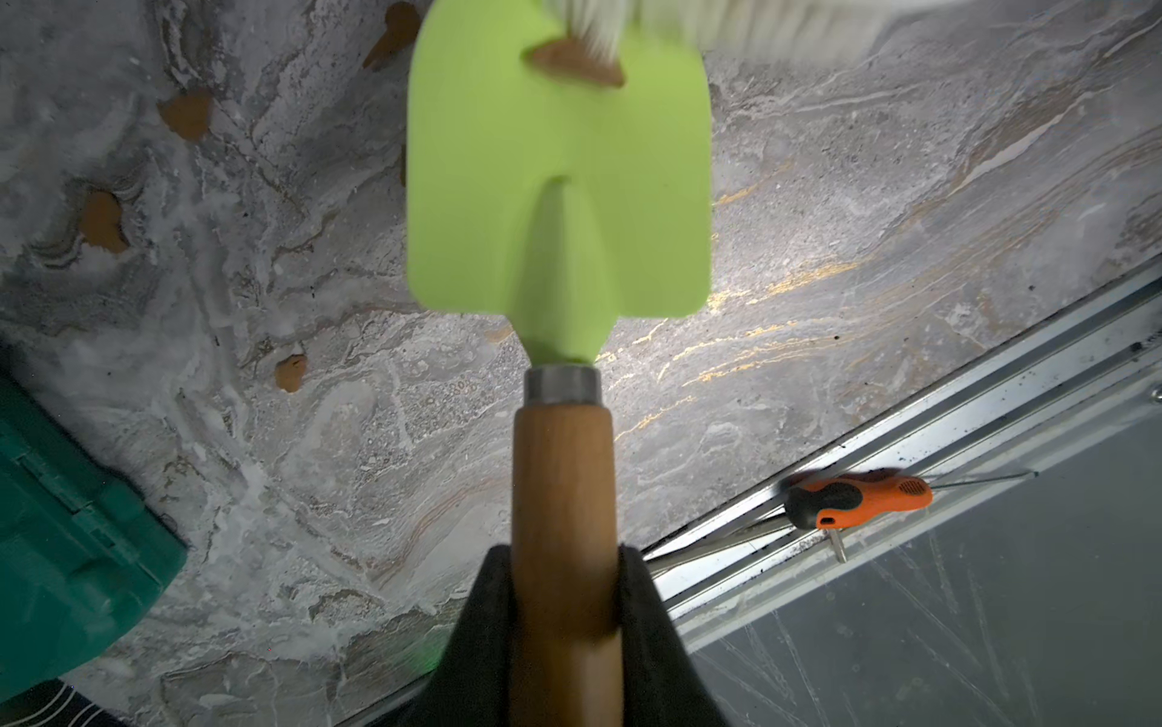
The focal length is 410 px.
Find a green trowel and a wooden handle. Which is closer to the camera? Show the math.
Green trowel: at (558, 175), depth ≈ 9.5 cm
Wooden handle: at (566, 642), depth ≈ 6.8 cm
Comparison: 6.8 < 9.5
Closer to the camera: wooden handle
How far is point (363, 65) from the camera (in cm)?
18.8
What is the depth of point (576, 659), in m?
0.07
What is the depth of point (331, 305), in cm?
22.1
